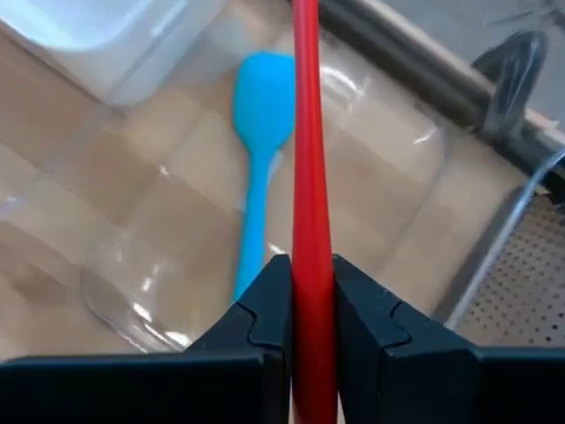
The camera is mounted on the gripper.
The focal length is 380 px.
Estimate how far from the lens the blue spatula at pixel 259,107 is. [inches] 9.3 inches
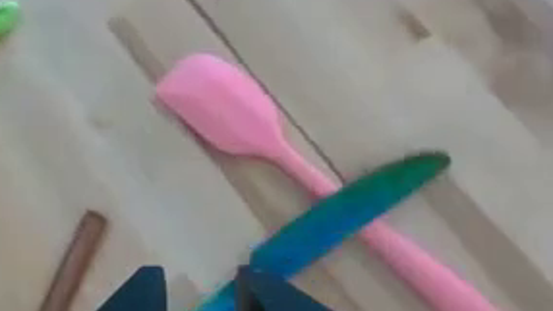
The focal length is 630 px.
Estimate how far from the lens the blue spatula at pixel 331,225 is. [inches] 11.8 inches
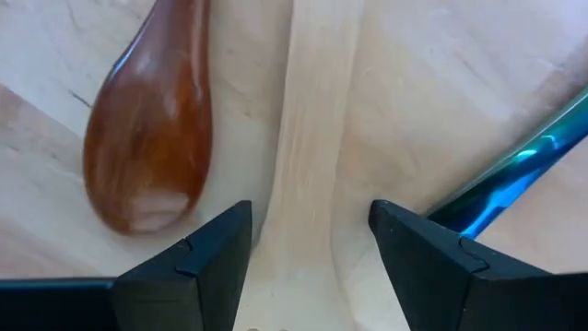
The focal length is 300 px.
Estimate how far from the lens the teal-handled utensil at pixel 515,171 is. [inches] 3.5 inches
